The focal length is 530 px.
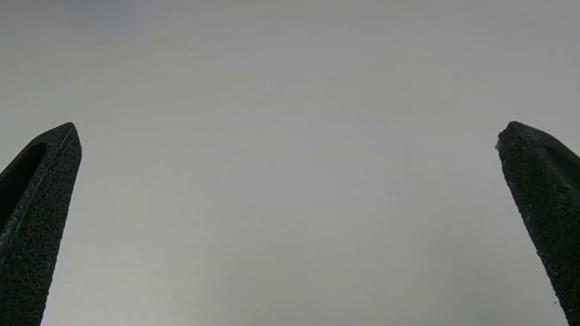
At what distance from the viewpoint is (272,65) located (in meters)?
0.393

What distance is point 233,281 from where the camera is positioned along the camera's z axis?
0.830 feet

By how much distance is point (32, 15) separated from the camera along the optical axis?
47.7 centimetres

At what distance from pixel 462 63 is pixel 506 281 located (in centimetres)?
18.5

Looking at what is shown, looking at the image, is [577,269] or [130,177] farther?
[130,177]

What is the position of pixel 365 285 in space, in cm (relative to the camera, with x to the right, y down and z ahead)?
(3.4, 5.6, 25.0)

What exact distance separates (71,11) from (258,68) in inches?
8.48

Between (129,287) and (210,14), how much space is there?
11.18 inches

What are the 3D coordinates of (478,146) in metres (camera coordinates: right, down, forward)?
(0.109, -0.010, 0.318)

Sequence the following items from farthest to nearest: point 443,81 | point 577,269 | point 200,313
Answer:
point 443,81, point 200,313, point 577,269

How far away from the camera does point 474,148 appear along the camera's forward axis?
317 millimetres

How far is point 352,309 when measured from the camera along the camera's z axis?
0.240 meters

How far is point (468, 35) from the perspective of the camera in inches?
16.28

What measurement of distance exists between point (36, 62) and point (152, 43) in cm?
9.4

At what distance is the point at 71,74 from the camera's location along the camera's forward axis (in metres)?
0.396

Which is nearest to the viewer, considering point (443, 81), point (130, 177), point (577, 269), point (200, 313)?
point (577, 269)

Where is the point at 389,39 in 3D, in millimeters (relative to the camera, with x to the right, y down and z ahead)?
(76, -95, 415)

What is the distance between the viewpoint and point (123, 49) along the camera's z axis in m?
0.420

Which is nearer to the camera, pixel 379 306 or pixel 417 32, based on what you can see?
pixel 379 306

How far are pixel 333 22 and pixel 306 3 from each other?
0.142ft

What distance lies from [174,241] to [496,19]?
12.30 inches

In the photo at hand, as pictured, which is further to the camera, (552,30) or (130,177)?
(552,30)

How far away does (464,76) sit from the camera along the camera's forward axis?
37.2cm
